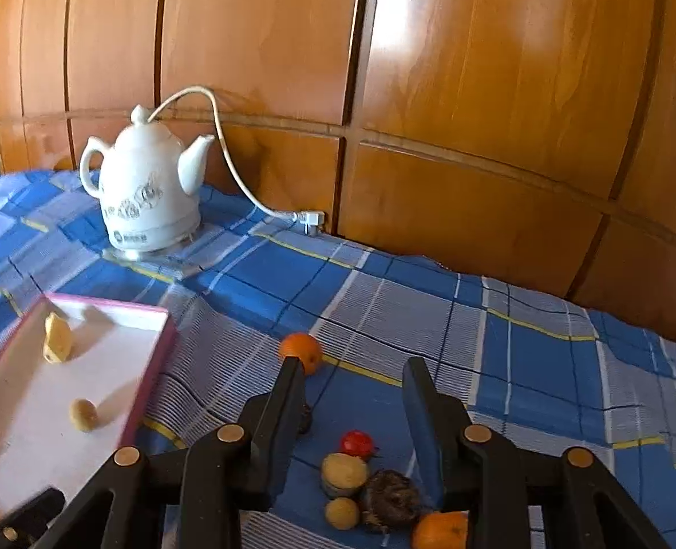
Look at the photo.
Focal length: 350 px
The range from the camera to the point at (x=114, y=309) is 12.4 in.
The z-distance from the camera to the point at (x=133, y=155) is 14.8 in.
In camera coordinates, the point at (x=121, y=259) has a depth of 16.6 in.
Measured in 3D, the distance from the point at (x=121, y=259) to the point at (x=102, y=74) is 18.8 in.
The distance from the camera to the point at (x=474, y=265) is 19.5 in.
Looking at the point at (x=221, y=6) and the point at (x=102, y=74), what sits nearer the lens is the point at (x=221, y=6).
